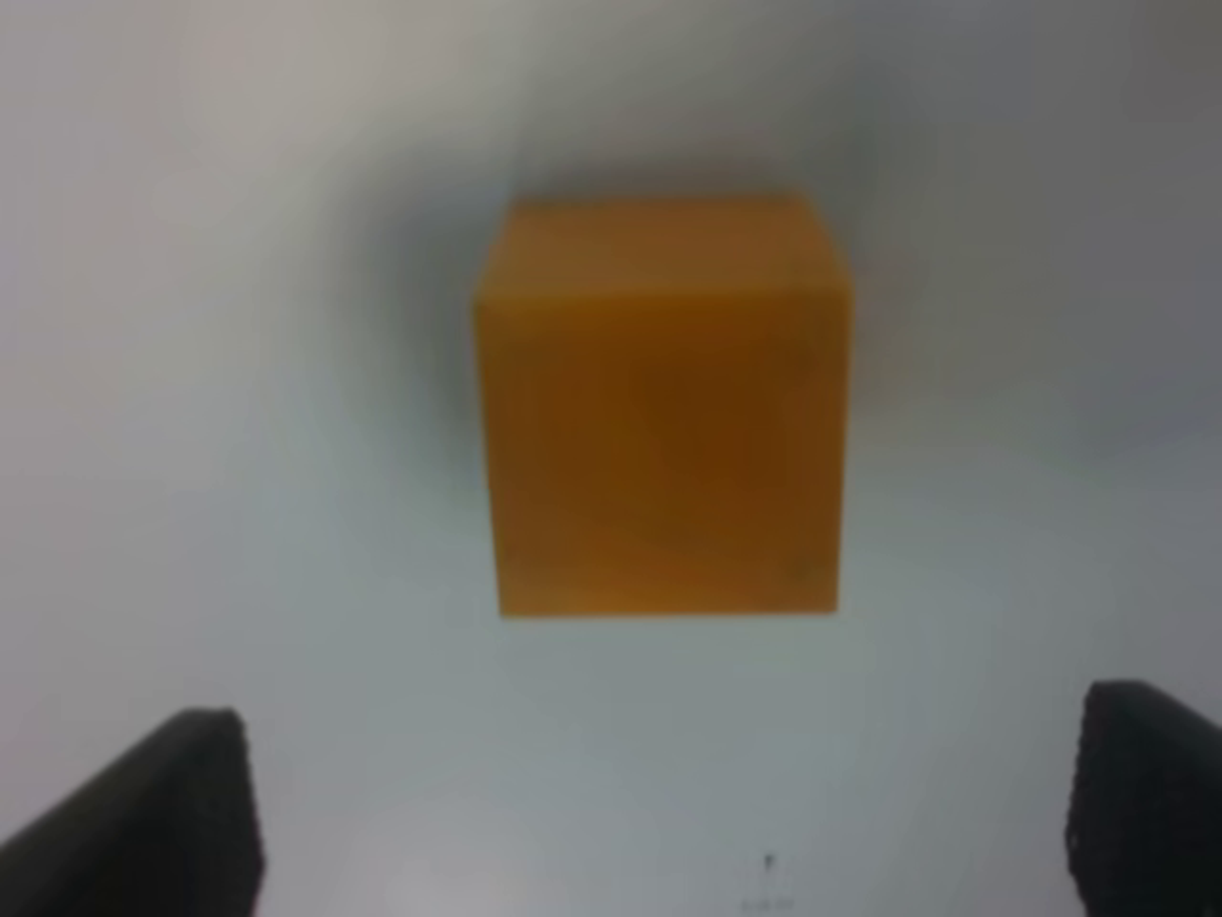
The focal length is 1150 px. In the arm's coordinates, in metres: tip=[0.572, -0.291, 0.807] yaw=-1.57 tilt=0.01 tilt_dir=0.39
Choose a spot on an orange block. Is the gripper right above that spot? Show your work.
Orange block: at (659, 409)
Spot straight below the gripper: (639, 553)
Gap right in the image ≈ 0.001 m
Gap up in the image ≈ 0.034 m
Image right, in the arm's axes = (cos(yaw), sin(yaw)) = (cos(-1.57), sin(-1.57)) = (0.001, -1.000)
Image up, in the arm's axes = (-sin(yaw), cos(yaw)) = (1.000, 0.001)
Move = gap right × image right + gap up × image up = 0.001 × (0.001, -1.000) + 0.034 × (1.000, 0.001) = (0.034, -0.001) m
Target = tip + move = (0.572, -0.291) + (0.034, -0.001) = (0.606, -0.292) m
Length of the move = √(0.034² + (-0.001)²) = 0.034 m
Lined up (within 0.02 m)? 0.034 ≥ 0.02, so no
